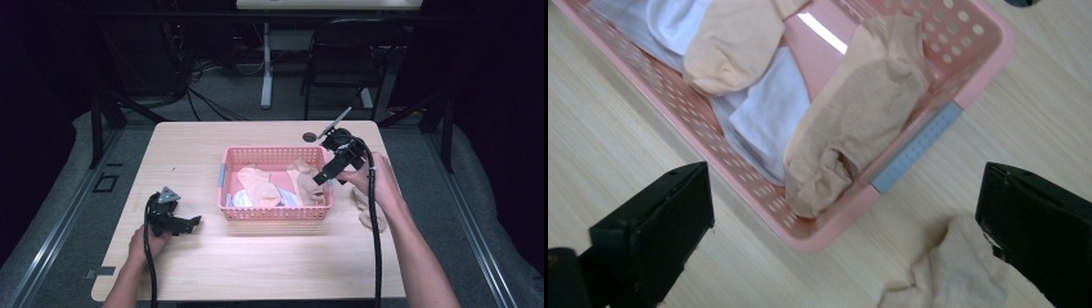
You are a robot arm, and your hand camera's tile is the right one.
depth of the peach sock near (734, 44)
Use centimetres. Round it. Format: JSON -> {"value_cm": 25}
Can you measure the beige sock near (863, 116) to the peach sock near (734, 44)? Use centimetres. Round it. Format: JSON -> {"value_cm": 13}
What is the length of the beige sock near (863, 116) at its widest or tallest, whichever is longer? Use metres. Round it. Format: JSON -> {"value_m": 0.20}
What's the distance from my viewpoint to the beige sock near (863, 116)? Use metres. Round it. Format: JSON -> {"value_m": 0.24}
